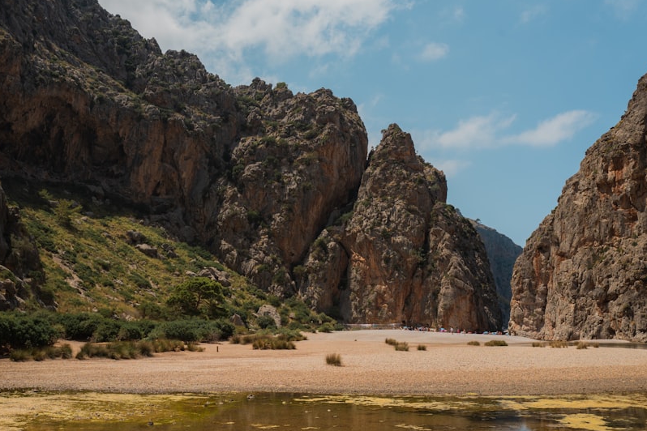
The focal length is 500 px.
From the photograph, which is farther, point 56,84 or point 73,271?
point 56,84

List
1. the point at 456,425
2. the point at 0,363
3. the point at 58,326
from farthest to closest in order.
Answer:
1. the point at 58,326
2. the point at 0,363
3. the point at 456,425

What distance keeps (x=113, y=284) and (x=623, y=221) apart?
2234 inches

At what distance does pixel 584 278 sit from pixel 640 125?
17.9 m

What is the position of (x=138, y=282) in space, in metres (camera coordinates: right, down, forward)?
(-22.38, 8.12, 60.14)

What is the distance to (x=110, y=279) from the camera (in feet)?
185

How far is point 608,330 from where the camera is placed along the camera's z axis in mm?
50705

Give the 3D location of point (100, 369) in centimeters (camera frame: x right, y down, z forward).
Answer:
(-901, 626, 2002)

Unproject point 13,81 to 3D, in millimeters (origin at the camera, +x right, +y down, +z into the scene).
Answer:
(-43646, -18815, 71462)

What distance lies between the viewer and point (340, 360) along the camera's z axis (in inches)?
882

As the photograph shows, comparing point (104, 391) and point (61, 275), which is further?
point (61, 275)

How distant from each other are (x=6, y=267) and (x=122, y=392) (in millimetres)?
31187

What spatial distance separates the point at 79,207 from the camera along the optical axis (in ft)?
234

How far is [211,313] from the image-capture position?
50.2 m

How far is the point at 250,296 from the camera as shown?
251ft

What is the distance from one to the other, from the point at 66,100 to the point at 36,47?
400 inches

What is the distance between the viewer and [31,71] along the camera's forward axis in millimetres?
74609

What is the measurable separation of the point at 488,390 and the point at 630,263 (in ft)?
145

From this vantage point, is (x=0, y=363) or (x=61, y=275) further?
(x=61, y=275)

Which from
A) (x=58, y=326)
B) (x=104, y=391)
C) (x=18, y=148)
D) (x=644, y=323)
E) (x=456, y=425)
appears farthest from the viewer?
(x=18, y=148)

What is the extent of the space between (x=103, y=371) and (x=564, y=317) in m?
53.3

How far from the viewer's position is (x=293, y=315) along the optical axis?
75.7m

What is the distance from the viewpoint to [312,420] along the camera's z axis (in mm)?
10891
